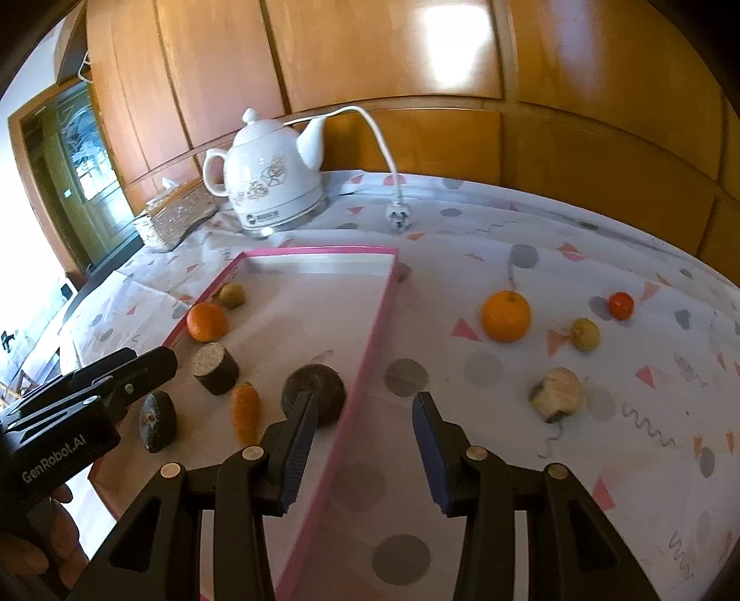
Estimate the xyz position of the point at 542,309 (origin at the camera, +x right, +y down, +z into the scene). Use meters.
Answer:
(0.162, -0.011, 0.222)

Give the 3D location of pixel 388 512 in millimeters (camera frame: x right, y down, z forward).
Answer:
(13, 106, 133)

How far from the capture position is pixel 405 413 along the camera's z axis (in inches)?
6.90

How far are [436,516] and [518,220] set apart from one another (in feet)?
1.132

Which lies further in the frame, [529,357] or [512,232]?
[512,232]

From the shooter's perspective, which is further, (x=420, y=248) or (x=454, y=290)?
(x=420, y=248)

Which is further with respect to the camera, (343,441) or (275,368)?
(275,368)

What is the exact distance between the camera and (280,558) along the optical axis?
114 millimetres

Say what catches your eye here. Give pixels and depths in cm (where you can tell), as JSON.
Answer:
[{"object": "carrot", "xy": [245, 411], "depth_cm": 17.1}, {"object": "silver tissue box", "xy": [175, 219], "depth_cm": 46.9}, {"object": "small brownish fruit", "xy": [231, 294], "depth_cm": 26.6}, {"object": "small red fruit", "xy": [620, 306]}, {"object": "yellowish fruit", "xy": [585, 333], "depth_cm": 17.7}, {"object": "pink-rimmed tray", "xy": [377, 318], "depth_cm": 19.3}]

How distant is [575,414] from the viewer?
15.3 cm

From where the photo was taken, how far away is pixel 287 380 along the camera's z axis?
0.177 m

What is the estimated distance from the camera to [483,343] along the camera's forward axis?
206 millimetres

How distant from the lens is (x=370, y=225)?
1.177ft

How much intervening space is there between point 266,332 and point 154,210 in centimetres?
44.6

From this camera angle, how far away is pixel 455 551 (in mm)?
110

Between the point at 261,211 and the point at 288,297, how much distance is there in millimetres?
183

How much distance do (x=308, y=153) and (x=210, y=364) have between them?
1.035ft

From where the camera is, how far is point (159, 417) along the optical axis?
16.1 centimetres
